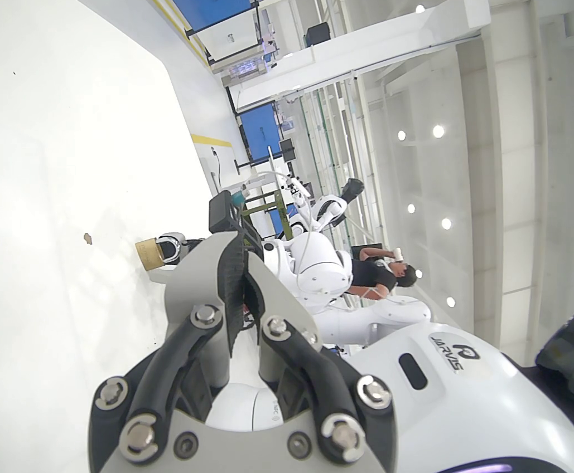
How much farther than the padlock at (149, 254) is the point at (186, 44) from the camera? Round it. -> 339 centimeters
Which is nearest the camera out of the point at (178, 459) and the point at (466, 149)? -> The point at (178, 459)
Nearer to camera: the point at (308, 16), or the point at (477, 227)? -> The point at (477, 227)
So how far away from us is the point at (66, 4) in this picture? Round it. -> 35 centimeters
